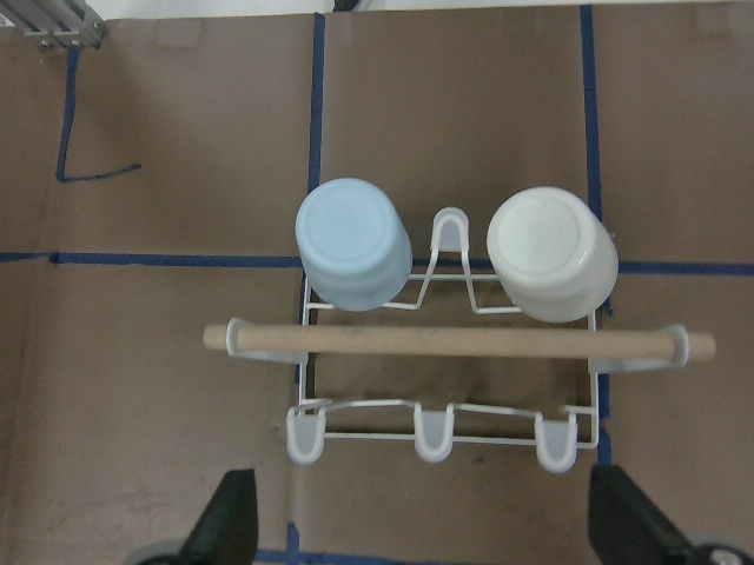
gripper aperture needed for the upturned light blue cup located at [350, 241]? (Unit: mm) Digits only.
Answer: 61
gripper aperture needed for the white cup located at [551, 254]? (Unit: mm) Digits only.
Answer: 63
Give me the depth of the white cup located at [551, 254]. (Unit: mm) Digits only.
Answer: 295
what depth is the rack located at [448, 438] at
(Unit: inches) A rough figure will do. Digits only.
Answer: 11
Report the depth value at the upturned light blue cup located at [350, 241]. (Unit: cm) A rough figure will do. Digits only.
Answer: 30
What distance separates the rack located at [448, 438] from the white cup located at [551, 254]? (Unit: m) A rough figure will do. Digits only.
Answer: 0.11
